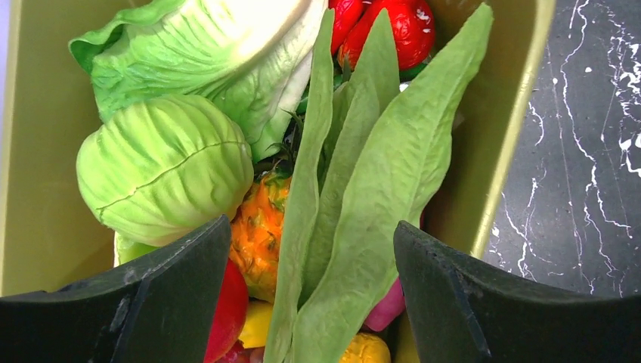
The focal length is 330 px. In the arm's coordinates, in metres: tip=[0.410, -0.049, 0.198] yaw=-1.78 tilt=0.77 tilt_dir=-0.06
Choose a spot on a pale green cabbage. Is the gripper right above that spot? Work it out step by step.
Pale green cabbage: at (162, 166)
Going straight down, the gripper lands at: (315, 219)
Gap right in the image ~ -0.074 m
Gap up in the image ~ 0.026 m
Image right, in the arm's axes = (cos(yaw), sin(yaw)) = (cos(-1.78), sin(-1.78)) = (-0.208, -0.978)
Image up, in the arm's axes = (-sin(yaw), cos(yaw)) = (0.978, -0.208)
Move = gap right * image right + gap up * image up = -0.074 * (-0.208, -0.978) + 0.026 * (0.978, -0.208) = (0.041, 0.067) m
New position = tip + move = (0.410, -0.049) + (0.041, 0.067) = (0.451, 0.018) m
Distance to move = sqrt(0.041**2 + 0.067**2) = 0.079 m
Lined up (within 0.02 m)? 0.079 >= 0.02, so no
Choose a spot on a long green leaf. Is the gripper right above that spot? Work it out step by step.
Long green leaf: at (363, 189)
Going straight down, the gripper lands at: (315, 219)
Gap right in the image ~ 0.023 m
Gap up in the image ~ 0.015 m
Image right, in the arm's axes = (cos(yaw), sin(yaw)) = (cos(-1.78), sin(-1.78)) = (-0.208, -0.978)
Image up, in the arm's axes = (-sin(yaw), cos(yaw)) = (0.978, -0.208)
Move = gap right * image right + gap up * image up = 0.023 * (-0.208, -0.978) + 0.015 * (0.978, -0.208) = (0.010, -0.026) m
New position = tip + move = (0.410, -0.049) + (0.010, -0.026) = (0.420, -0.075) m
Distance to move = sqrt(0.010**2 + (-0.026)**2) = 0.028 m
Lined up (within 0.02 m)? 0.028 >= 0.02, so no
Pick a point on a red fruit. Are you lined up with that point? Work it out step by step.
Red fruit: at (409, 26)
Going straight down, the gripper lands at: (315, 219)
Gap right in the image ~ 0.051 m
Gap up in the image ~ 0.114 m
Image right, in the arm's axes = (cos(yaw), sin(yaw)) = (cos(-1.78), sin(-1.78)) = (-0.208, -0.978)
Image up, in the arm's axes = (-sin(yaw), cos(yaw)) = (0.978, -0.208)
Move = gap right * image right + gap up * image up = 0.051 * (-0.208, -0.978) + 0.114 * (0.978, -0.208) = (0.101, -0.074) m
New position = tip + move = (0.410, -0.049) + (0.101, -0.074) = (0.511, -0.123) m
Distance to move = sqrt(0.101**2 + (-0.074)**2) = 0.125 m
Lined up (within 0.02 m)? 0.125 >= 0.02, so no
